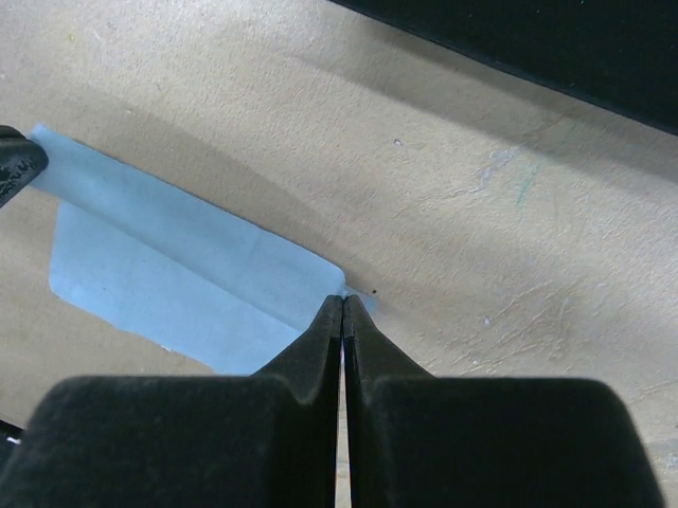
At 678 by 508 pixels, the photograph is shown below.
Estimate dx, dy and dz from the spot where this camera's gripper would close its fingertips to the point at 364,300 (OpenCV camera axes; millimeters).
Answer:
(9, 1, 23)

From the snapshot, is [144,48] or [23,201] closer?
[144,48]

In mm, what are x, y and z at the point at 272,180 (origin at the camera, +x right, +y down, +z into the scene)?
(-28, -30, 159)

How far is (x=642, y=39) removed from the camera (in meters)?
0.120

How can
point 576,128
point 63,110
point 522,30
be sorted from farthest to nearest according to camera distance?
point 63,110 > point 576,128 > point 522,30

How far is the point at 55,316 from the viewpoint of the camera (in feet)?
0.647

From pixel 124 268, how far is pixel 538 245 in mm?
172

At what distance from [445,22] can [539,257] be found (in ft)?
0.306

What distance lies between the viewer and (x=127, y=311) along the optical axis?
0.190 metres

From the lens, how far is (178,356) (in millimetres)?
196

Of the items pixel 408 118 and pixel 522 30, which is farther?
pixel 408 118

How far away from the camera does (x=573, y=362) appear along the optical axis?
0.559ft

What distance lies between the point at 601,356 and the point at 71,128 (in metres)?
0.231

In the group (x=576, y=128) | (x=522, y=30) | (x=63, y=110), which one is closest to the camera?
(x=522, y=30)

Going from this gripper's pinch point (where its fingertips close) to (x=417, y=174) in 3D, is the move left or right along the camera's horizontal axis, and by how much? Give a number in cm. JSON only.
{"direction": "right", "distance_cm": 2.7}

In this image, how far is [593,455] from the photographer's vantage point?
0.031m

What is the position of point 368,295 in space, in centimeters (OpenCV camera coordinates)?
(0.9, 1.5, 17.1)

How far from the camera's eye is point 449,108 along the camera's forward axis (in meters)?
0.142

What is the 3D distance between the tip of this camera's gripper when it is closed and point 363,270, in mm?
23

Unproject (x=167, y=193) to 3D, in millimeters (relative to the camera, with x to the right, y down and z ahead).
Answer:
(-70, -26, 164)

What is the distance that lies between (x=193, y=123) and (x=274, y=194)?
40 mm

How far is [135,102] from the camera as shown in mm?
155

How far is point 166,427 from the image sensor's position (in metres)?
0.032

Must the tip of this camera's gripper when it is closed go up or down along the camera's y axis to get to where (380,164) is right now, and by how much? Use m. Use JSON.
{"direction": "up", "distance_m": 0.050}

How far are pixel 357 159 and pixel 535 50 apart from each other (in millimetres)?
66

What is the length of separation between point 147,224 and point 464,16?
0.137 meters
